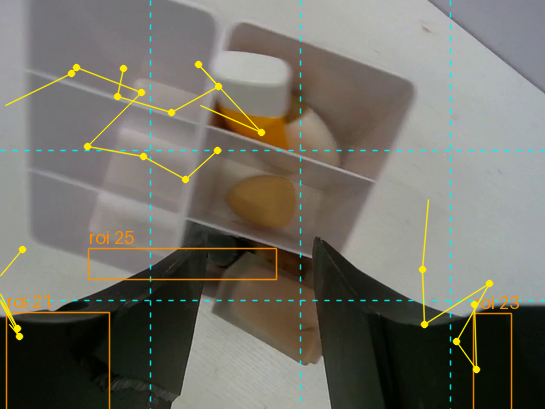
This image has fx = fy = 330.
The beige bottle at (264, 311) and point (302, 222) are 0.108 metres apart.
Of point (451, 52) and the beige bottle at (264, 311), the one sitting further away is point (451, 52).
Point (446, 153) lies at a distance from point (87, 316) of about 0.306 metres.
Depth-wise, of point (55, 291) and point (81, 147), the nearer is point (81, 147).
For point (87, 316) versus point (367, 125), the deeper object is point (367, 125).
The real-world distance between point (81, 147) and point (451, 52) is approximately 0.313 metres.
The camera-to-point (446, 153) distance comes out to 0.293 metres.
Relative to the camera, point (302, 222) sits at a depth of 0.283 metres.
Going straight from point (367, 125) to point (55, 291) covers 0.284 metres.
